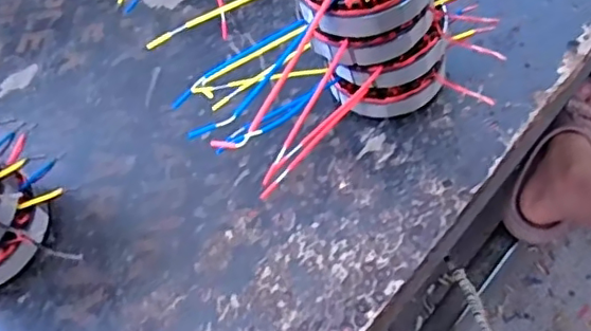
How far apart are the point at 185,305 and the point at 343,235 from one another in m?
0.107

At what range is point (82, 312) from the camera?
41.0 cm

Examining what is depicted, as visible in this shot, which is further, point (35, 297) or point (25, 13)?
point (25, 13)

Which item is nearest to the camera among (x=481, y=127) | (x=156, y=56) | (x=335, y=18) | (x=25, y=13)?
(x=335, y=18)

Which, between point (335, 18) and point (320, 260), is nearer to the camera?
point (335, 18)

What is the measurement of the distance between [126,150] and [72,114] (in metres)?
0.062

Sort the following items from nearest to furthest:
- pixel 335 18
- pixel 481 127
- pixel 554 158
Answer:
pixel 335 18
pixel 481 127
pixel 554 158

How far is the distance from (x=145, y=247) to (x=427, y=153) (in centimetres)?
20.0

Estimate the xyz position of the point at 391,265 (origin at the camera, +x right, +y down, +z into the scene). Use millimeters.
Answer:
(60, 61, 380)

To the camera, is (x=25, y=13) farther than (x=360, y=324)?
Yes

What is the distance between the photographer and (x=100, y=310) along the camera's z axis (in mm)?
408

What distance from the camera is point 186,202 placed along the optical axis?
17.07 inches

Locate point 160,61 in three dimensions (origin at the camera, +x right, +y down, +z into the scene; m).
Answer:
(-0.111, -0.087, 0.506)

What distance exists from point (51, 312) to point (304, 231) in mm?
169

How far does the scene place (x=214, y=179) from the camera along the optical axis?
43.8cm

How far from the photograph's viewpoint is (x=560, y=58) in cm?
42.5

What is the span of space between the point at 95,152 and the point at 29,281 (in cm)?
10.0

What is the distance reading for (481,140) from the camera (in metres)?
0.410

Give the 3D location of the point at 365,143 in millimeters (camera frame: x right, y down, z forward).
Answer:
(51, -16, 427)

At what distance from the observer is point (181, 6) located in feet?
1.750

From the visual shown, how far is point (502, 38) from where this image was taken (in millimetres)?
440

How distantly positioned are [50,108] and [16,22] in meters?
0.122

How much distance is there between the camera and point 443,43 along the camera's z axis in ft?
1.267
